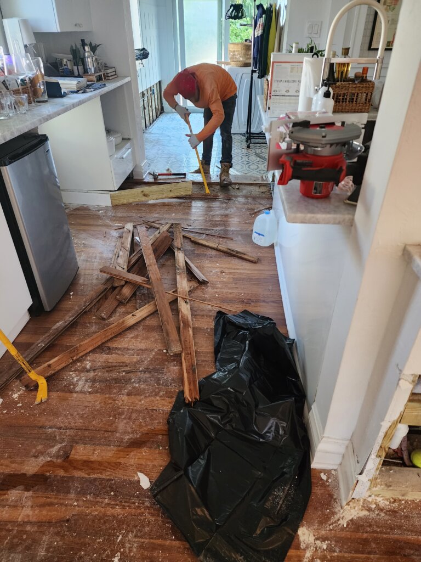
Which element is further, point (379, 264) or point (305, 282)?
point (305, 282)

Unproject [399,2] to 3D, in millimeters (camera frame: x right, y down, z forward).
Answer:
(1919, -2818, 3693)

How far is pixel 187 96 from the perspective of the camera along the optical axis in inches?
131

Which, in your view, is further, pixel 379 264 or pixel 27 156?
pixel 27 156

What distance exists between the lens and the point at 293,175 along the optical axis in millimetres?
965

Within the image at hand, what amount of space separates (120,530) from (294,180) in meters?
1.26

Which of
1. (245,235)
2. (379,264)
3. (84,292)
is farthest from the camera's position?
(245,235)

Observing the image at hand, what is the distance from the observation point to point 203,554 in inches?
42.5

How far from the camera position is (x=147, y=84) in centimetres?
568

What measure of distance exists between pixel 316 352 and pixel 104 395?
936mm

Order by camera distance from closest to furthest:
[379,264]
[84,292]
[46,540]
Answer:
[379,264] < [46,540] < [84,292]

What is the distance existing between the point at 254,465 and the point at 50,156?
1.85 m

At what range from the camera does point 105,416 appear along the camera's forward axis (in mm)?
1535

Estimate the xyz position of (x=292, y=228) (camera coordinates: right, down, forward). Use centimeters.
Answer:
(45, -28, 198)

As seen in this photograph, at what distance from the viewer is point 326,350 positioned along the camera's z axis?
1221 millimetres

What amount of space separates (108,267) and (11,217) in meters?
0.67

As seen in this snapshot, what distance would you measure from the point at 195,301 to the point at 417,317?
4.75 ft

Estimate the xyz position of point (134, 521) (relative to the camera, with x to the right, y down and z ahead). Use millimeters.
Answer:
(-250, 784, 1191)

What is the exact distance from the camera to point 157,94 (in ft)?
21.6

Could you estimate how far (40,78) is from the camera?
2.46m

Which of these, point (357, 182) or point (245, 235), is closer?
point (357, 182)

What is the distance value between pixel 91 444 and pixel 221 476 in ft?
1.76

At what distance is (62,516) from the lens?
3.94 ft
